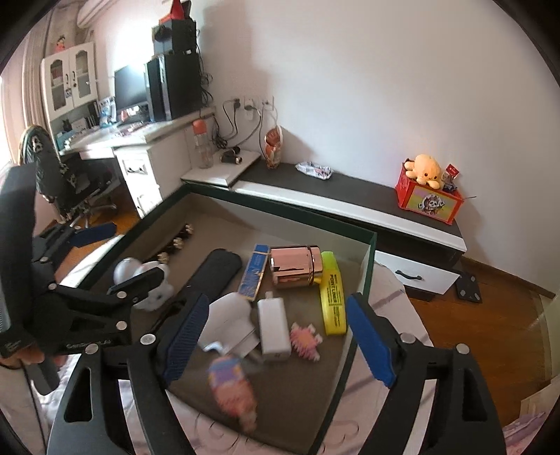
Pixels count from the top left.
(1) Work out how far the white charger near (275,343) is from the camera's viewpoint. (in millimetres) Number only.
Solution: 160
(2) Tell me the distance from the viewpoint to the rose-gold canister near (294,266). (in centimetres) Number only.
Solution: 21.8
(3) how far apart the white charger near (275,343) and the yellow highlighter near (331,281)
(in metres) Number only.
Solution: 0.102
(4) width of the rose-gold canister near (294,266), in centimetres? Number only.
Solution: 5.4
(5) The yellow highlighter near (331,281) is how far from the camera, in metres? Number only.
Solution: 0.231
